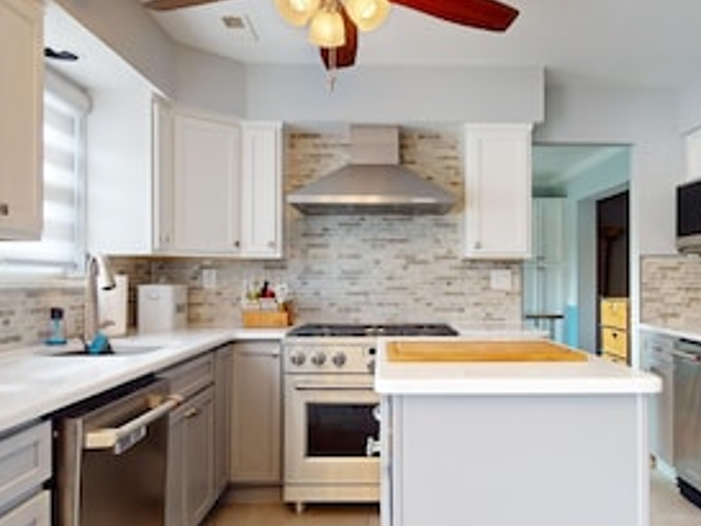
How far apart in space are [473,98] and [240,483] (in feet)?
8.09

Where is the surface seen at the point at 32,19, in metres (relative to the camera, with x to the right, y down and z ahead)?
(-1.00, -0.77, 2.14)

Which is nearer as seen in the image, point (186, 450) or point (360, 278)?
point (186, 450)

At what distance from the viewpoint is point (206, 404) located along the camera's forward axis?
2966 millimetres

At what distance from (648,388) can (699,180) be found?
2.63m

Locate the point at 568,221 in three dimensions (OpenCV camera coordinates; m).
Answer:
(2.54, -0.47, 7.14)

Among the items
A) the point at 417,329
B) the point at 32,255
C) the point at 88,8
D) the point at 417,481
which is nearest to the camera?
the point at 417,481

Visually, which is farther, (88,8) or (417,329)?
(417,329)

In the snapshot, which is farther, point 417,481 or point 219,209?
point 219,209

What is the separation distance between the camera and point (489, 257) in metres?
3.73

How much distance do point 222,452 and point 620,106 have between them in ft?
10.3

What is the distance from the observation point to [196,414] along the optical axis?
9.23 feet

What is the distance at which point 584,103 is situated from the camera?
398 cm

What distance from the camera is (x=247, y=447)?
3319 mm

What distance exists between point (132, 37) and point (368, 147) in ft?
4.55

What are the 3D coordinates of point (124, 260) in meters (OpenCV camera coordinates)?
(-1.22, -0.01, 3.64)

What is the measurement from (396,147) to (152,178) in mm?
1356

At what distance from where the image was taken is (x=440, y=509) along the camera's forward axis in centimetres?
139

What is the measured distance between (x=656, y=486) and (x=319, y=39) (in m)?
3.11

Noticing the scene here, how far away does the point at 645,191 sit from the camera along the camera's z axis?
3.93 m

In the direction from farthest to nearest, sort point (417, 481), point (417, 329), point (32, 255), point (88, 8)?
point (417, 329) → point (32, 255) → point (88, 8) → point (417, 481)

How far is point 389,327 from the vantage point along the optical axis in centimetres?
358

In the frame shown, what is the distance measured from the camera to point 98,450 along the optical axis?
5.49ft
